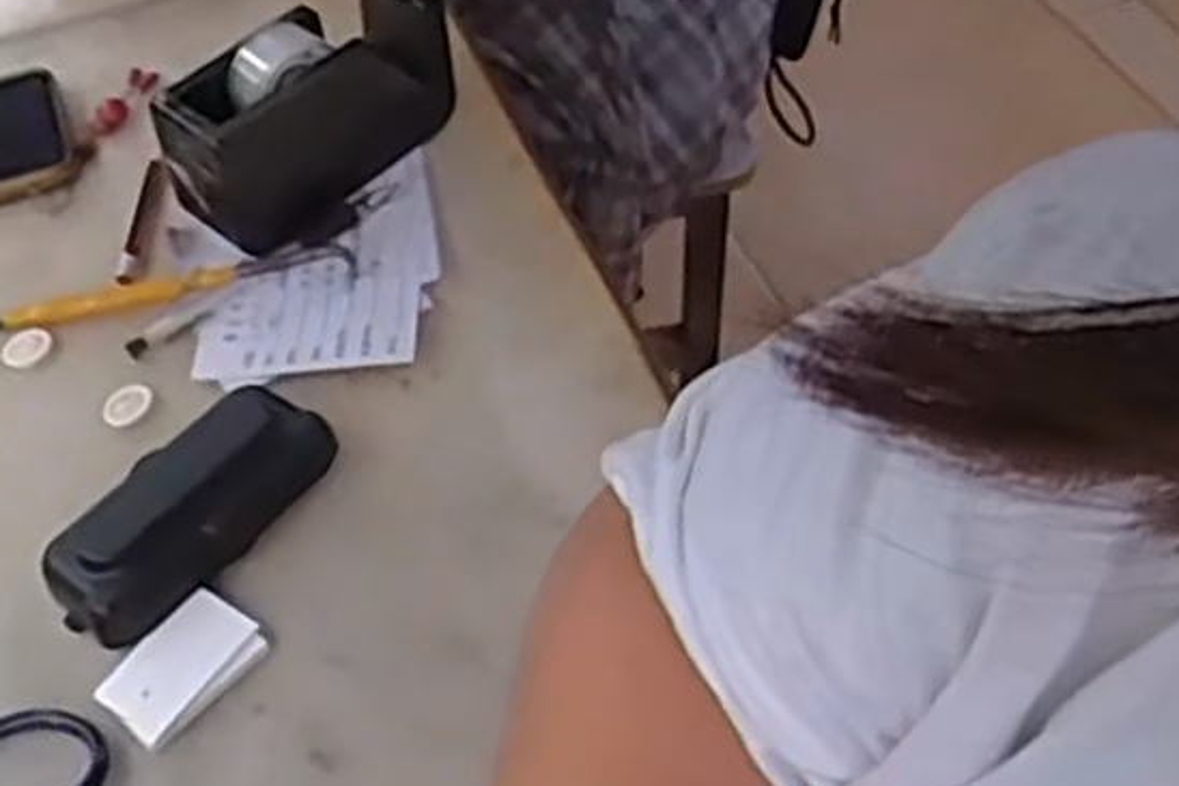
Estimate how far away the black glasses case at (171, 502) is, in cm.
51.1
